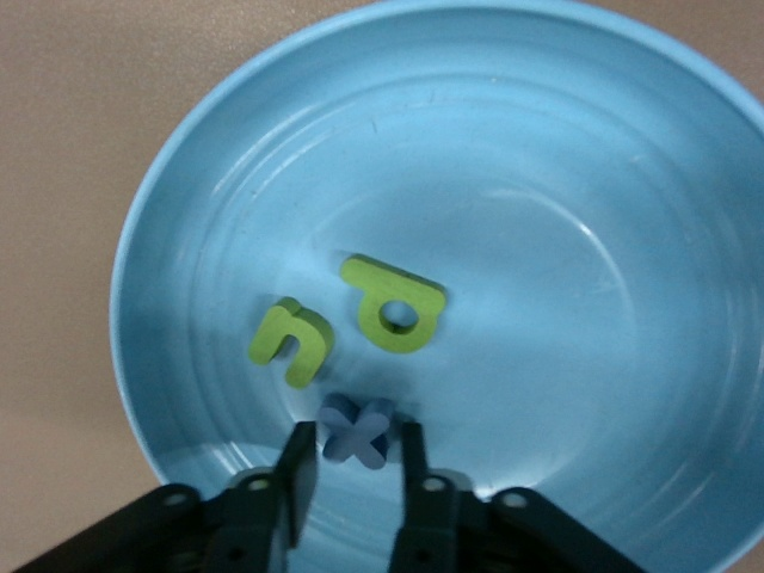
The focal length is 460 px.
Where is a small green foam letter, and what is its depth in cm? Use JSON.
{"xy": [288, 319], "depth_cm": 14.4}
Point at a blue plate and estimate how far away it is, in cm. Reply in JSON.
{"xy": [542, 158], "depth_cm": 12.7}
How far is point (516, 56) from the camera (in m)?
0.111
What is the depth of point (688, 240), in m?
0.126
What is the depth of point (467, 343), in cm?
14.8
